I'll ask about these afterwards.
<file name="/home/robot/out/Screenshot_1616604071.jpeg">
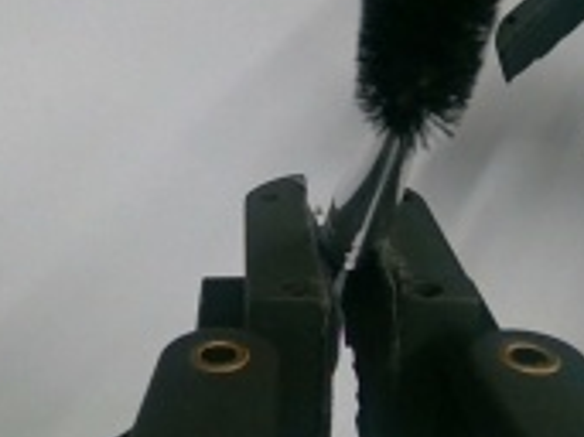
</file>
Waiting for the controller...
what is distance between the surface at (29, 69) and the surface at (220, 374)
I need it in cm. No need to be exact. 25 centimetres
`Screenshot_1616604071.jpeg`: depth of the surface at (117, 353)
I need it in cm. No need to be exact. 24 centimetres
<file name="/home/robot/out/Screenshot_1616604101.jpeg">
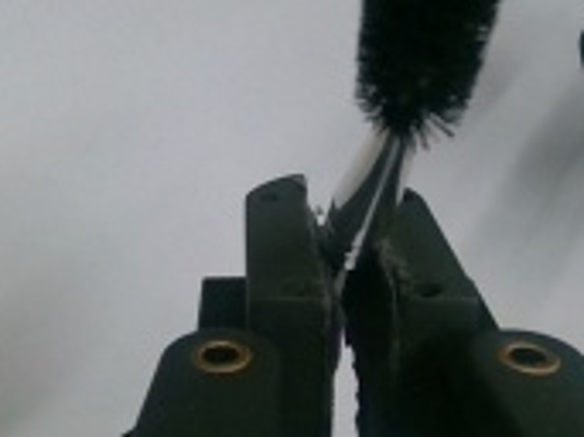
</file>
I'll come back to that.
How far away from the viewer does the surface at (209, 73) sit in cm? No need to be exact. 35 centimetres
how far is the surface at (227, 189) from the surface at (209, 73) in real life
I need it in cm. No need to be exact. 7 centimetres
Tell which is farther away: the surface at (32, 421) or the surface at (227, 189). The surface at (227, 189)
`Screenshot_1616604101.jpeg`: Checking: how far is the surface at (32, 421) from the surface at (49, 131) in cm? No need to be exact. 12 centimetres
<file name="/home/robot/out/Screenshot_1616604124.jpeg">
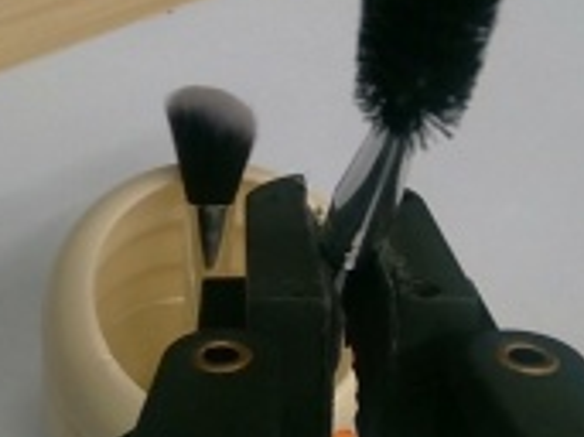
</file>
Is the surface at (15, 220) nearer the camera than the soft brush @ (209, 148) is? No
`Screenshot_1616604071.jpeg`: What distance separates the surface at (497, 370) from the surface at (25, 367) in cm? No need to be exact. 19 centimetres
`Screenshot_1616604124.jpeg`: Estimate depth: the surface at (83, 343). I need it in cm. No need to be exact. 19 centimetres
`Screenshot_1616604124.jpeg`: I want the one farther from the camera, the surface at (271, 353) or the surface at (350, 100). The surface at (350, 100)
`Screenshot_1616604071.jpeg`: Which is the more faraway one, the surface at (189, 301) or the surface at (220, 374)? The surface at (189, 301)
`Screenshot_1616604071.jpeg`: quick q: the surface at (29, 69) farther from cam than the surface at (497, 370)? Yes
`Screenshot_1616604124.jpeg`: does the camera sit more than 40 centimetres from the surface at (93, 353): No
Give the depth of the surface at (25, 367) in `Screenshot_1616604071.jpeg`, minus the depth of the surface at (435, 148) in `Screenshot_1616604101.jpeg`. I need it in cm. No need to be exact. -13 centimetres
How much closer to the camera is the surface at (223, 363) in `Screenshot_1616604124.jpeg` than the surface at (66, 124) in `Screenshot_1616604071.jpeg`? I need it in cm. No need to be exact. 21 centimetres
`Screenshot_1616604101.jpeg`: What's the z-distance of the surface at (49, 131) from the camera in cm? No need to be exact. 30 centimetres
